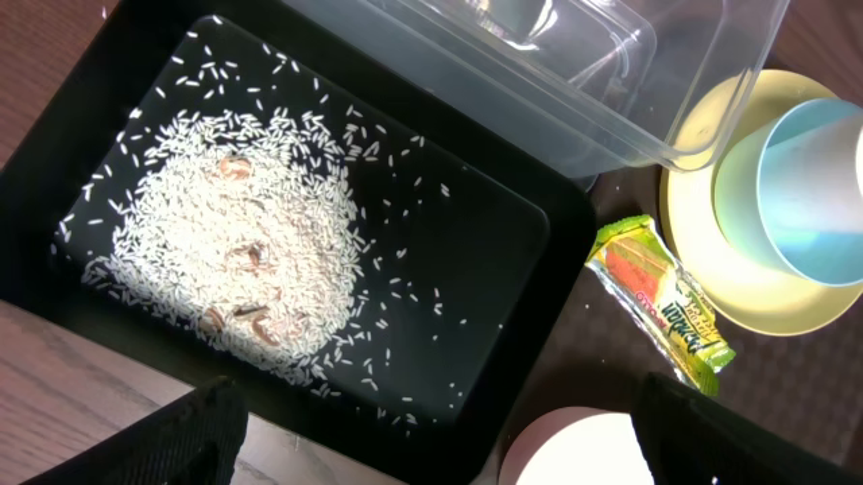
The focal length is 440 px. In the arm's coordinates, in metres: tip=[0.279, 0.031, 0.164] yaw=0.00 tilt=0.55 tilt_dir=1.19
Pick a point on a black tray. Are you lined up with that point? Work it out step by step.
Black tray: pixel (499, 240)
Spot straight below the gripper: (369, 312)
Gap right in the picture ≈ 0.082 m
Gap up in the picture ≈ 0.045 m
Picture right, in the arm's axes = (cos(yaw), sin(yaw)) = (cos(0.00), sin(0.00)) = (1.000, 0.000)
Picture up, in the arm's axes = (-sin(yaw), cos(yaw)) = (0.000, 1.000)
Move = gap right × picture right + gap up × picture up = 0.082 × (1.000, 0.000) + 0.045 × (0.000, 1.000) = (0.082, 0.045) m
New position = tip + move = (0.279, 0.031) + (0.082, 0.045) = (0.361, 0.076) m
Length of the move = √(0.082² + 0.045²) = 0.094 m
Lined up (within 0.02 m)? 0.094 ≥ 0.02, so no
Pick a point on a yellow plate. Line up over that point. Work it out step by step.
Yellow plate: pixel (769, 301)
Spot straight below the gripper: (369, 312)
Gap right in the picture ≈ 0.288 m
Gap up in the picture ≈ 0.005 m
Picture right, in the arm's axes = (cos(yaw), sin(yaw)) = (cos(0.00), sin(0.00)) = (1.000, 0.000)
Picture up, in the arm's axes = (-sin(yaw), cos(yaw)) = (0.000, 1.000)
Move = gap right × picture right + gap up × picture up = 0.288 × (1.000, 0.000) + 0.005 × (0.000, 1.000) = (0.288, 0.005) m
New position = tip + move = (0.279, 0.031) + (0.288, 0.005) = (0.567, 0.036) m
Length of the move = √(0.288² + 0.005²) = 0.288 m
Lined up already (within 0.02 m)? 0.288 ≥ 0.02, so no
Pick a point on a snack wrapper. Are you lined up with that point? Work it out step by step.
Snack wrapper: pixel (645, 278)
Spot straight below the gripper: (369, 312)
Gap right in the picture ≈ 0.184 m
Gap up in the picture ≈ 0.021 m
Picture right, in the arm's axes = (cos(yaw), sin(yaw)) = (cos(0.00), sin(0.00)) = (1.000, 0.000)
Picture up, in the arm's axes = (-sin(yaw), cos(yaw)) = (0.000, 1.000)
Move = gap right × picture right + gap up × picture up = 0.184 × (1.000, 0.000) + 0.021 × (0.000, 1.000) = (0.184, 0.021) m
New position = tip + move = (0.279, 0.031) + (0.184, 0.021) = (0.463, 0.052) m
Length of the move = √(0.184² + 0.021²) = 0.185 m
Lined up (within 0.02 m)? 0.185 ≥ 0.02, so no
